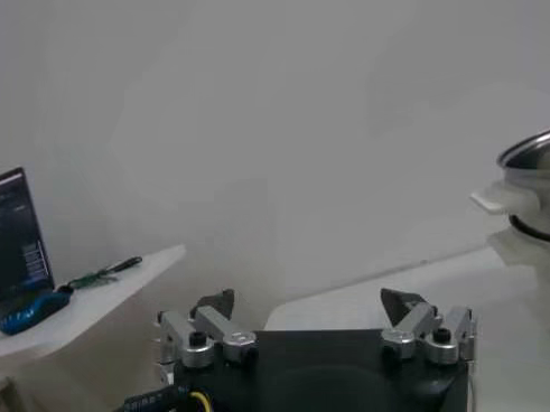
Camera distance of the surface at (497, 62)? Use inches. Leave out the unit. Answer: 25
Say the depth of the surface at (537, 245). Use inches. Leave out the unit. Answer: 14
Work out how far the surface at (404, 66) is from the camera's viewpoint. Use inches. Leave out the unit. Answer: 26
